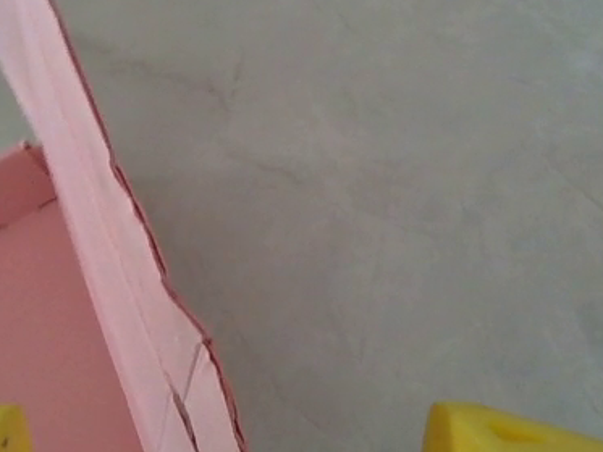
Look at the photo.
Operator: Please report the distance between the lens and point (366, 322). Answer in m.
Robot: roughly 0.260 meters
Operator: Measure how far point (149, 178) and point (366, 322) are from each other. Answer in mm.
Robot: roughly 120 millimeters
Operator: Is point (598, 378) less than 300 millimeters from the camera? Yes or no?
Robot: yes
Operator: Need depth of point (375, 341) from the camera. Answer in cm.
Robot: roughly 25.7 centimeters
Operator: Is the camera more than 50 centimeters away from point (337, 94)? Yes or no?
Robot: no
